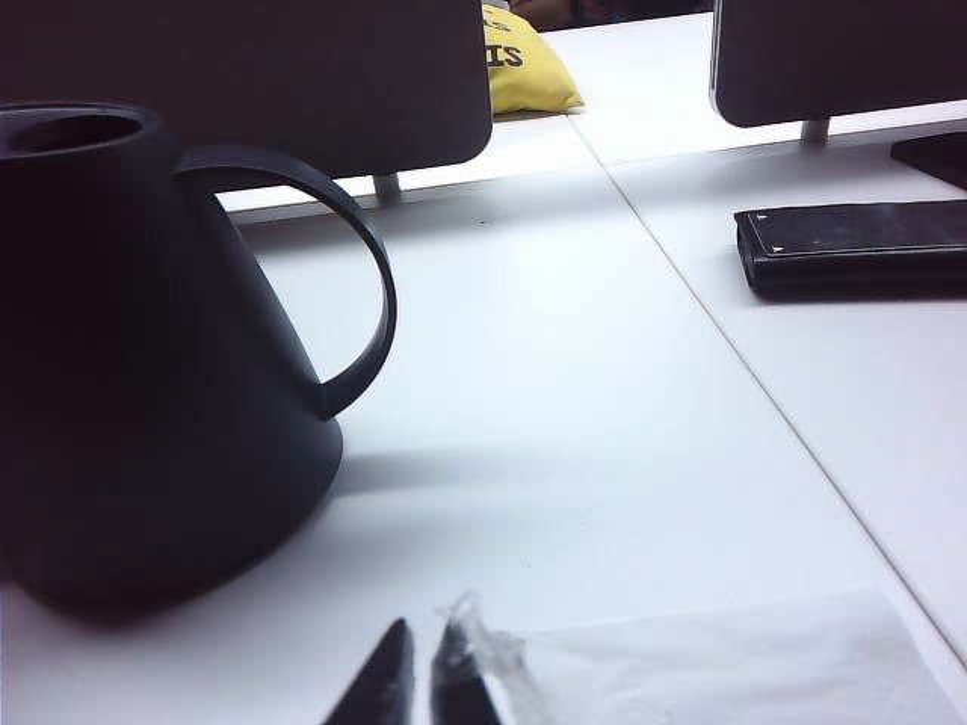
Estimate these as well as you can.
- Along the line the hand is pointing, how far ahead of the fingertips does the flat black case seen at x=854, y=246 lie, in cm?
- 33.2 cm.
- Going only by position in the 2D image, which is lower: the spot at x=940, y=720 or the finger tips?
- The spot at x=940, y=720.
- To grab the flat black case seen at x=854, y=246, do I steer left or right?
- Right.
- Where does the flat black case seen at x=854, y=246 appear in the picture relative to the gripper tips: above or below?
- Above.
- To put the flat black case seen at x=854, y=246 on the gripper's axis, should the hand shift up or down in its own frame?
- Down.
